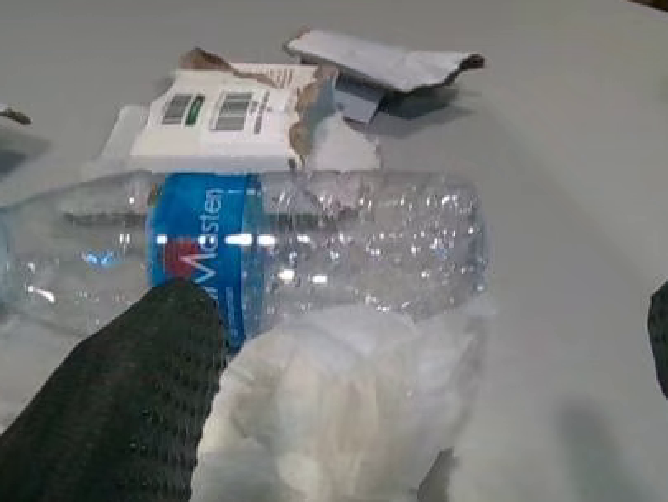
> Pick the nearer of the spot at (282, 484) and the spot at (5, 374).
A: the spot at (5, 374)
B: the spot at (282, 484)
B: the spot at (282, 484)
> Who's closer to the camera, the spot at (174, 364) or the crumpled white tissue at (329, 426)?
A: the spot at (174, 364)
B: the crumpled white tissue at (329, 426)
A: the spot at (174, 364)
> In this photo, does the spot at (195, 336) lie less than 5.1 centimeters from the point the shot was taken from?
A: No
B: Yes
A: No
